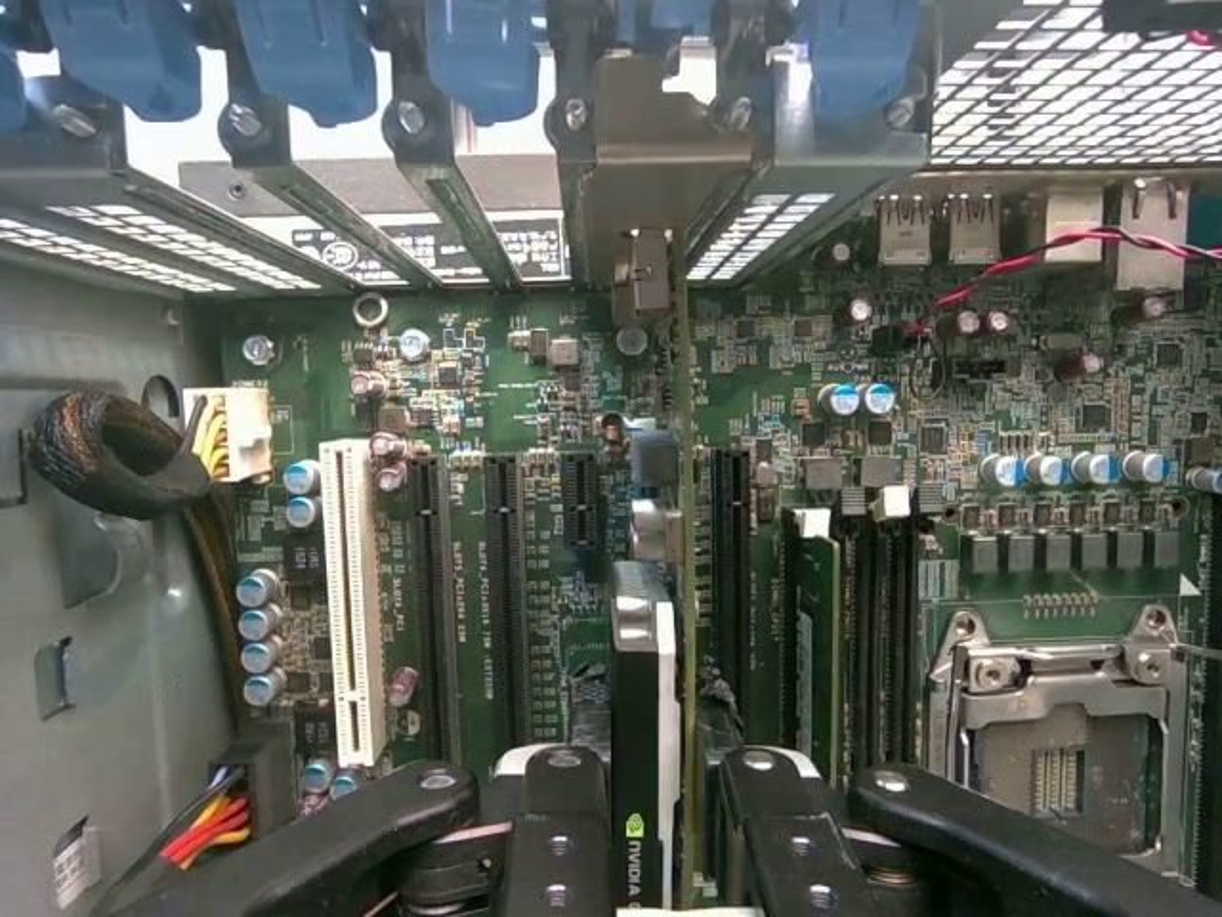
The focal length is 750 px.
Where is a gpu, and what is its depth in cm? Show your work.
Position in the image: (644, 709)
Opposite edges: (611, 732), (680, 732)
Size in the image = 680 - 611 = 69 px
Real size: about 1.3 cm
Distance from the camera = focal length * real size / size in the image = 750 * 1.3 / 69 = 14.1 cm
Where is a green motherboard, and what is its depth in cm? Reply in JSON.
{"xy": [516, 363], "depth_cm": 20.3}
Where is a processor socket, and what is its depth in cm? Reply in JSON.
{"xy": [1058, 705], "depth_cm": 21.3}
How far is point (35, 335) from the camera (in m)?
0.14
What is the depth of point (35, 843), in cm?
14.1
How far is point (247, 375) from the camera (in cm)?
20.1
